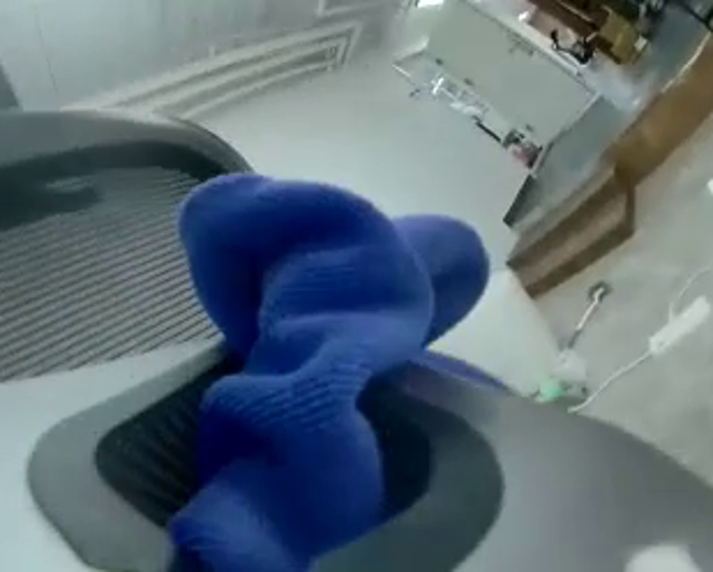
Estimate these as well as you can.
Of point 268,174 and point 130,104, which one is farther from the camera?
point 268,174
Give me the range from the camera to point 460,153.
3.01 m
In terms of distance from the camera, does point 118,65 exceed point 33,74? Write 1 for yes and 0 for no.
1
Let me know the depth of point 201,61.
1.74 m
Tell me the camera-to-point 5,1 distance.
0.73 m
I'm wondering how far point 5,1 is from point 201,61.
1.23 m
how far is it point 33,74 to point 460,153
3.32 m
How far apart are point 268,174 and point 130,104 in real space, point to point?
1.03 m
